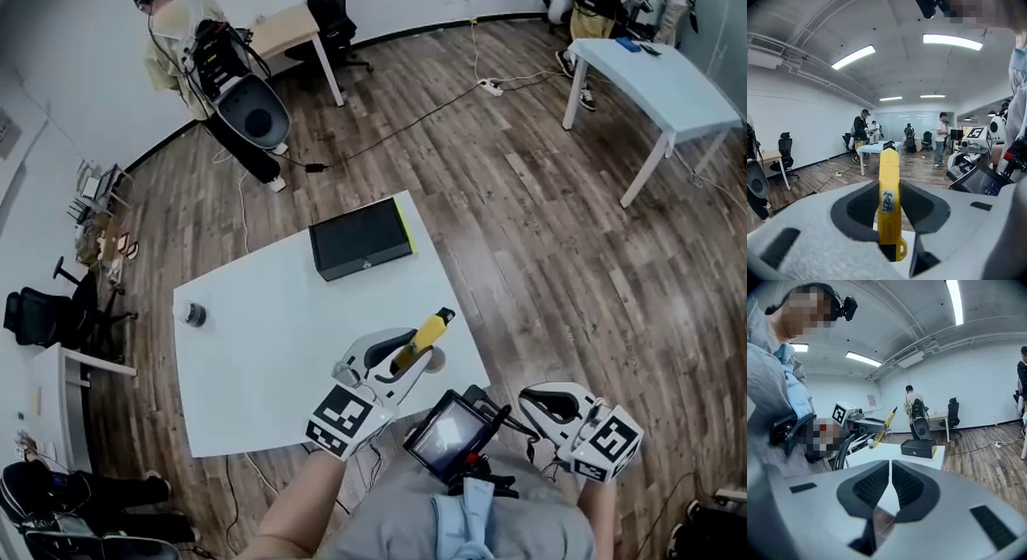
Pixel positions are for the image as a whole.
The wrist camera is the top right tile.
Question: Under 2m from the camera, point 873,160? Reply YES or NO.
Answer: NO

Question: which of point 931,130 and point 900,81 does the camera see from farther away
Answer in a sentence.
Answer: Point 931,130 is further away.

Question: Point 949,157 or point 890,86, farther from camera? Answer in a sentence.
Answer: That would be point 890,86.

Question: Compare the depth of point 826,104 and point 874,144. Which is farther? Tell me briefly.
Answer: Point 826,104, by depth.

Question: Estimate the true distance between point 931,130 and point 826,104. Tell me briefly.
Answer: Close to 5.35m.

